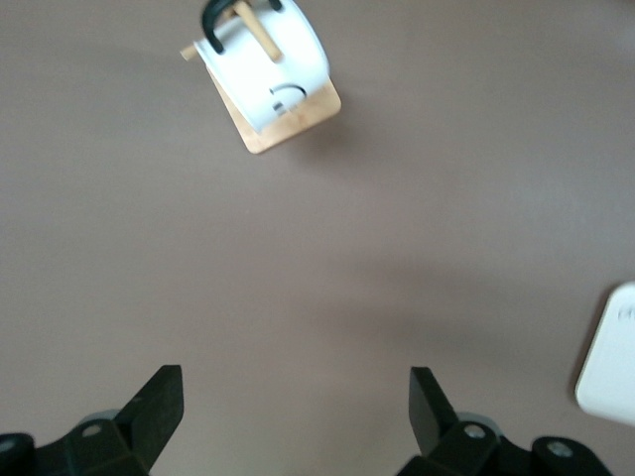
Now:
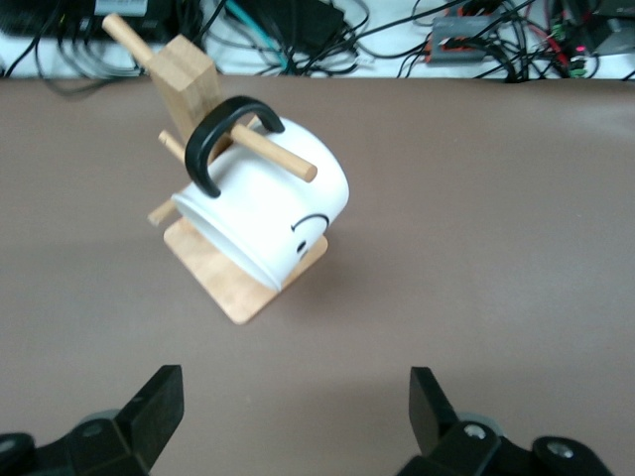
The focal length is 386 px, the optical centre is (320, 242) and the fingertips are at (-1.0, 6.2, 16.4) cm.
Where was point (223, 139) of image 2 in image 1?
[231, 9]
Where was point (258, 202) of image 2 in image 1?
[249, 65]
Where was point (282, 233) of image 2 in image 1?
[262, 93]
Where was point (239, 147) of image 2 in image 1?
[241, 18]
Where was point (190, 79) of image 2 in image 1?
out of view
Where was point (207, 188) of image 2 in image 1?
[214, 45]
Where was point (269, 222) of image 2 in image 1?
[253, 83]
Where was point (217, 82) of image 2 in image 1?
out of view
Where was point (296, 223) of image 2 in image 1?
[274, 88]
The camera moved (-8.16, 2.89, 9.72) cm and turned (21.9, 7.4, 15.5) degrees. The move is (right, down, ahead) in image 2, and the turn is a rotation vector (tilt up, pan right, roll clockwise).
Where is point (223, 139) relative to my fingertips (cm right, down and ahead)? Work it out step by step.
Same point in image 1: (231, 9)
Lens distortion: small
Without the rotation = (231, 9) rotated by (-21.9, -7.4, -15.5) degrees = (155, 207)
Parallax in x = 155 − 223 = -68 px
Pixels from centre = 155 − 320 = -165 px
Depth = (focal length × move right − pixels from centre × move ahead) / parallax = (386 × (-8.16) − (-165) × 9.72) / (-68) = (-3149.76 − (-1603.8)) / (-68) = -1545.96 / (-68) = 22.7 cm
Right of the camera = (x − centre x) × depth / focal length = (223 − 320) × 22.7 / 386 = -5.7 cm
Down from the camera = (y − centre y) × depth / focal length = (139 − 242) × 22.7 / 386 = -6.1 cm
From the fingertips = (right, down, depth) − fingertips = (-5.7, -6.1, 22.7) − (-1.0, 6.2, 16.4) = (-4.7, -12.3, 6.3) cm
Is that point where the fingertips would close? no
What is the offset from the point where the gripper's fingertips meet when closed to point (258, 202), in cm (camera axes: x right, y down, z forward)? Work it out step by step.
Same point in image 1: (249, 65)
Lens distortion: small
Without the rotation = (249, 65) rotated by (-21.9, -7.4, -15.5) degrees = (180, 249)
Parallax in x = 180 − 258 = -78 px
Pixels from centre = 180 − 320 = -140 px
Depth = (focal length × move right − pixels from centre × move ahead) / parallax = (386 × (-8.16) − (-140) × 9.72) / (-78) = (-3149.76 − (-1360.8)) / (-78) = -1788.96 / (-78) = 22.9 cm
Right of the camera = (x − centre x) × depth / focal length = (258 − 320) × 22.9 / 386 = -3.7 cm
Down from the camera = (y − centre y) × depth / focal length = (202 − 242) × 22.9 / 386 = -2.4 cm
From the fingertips = (right, down, depth) − fingertips = (-3.7, -2.4, 22.9) − (-1.0, 6.2, 16.4) = (-2.7, -8.6, 6.5) cm
Is that point where the fingertips would close? no
